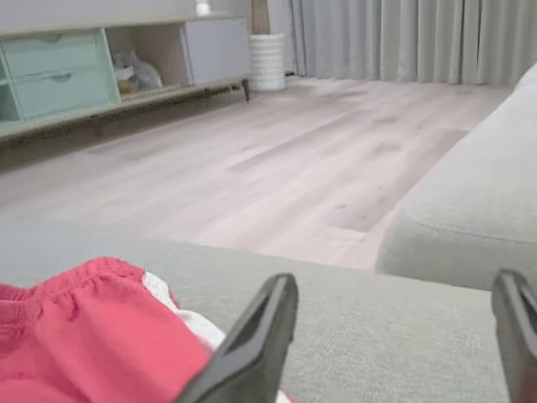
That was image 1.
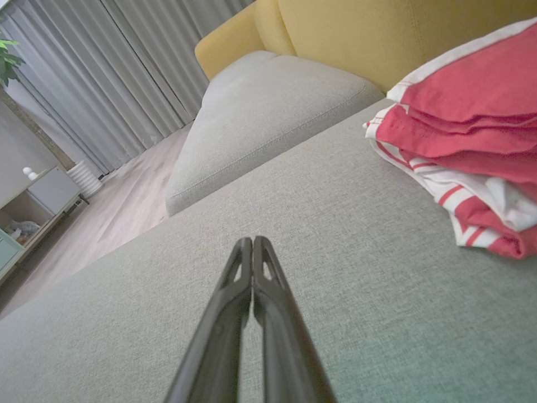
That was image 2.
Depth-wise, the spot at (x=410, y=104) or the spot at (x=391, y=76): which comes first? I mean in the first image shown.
the spot at (x=410, y=104)

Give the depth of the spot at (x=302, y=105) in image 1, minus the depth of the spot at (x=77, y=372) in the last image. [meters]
2.73 metres

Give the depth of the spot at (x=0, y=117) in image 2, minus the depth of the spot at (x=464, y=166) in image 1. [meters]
1.98 metres

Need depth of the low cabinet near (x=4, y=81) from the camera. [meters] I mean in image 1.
2.05 metres

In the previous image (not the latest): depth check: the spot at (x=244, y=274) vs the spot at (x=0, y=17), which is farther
the spot at (x=0, y=17)

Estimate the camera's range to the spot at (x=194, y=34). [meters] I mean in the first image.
2.72 metres

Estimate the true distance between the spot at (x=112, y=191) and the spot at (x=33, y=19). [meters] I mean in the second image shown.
2.08 metres

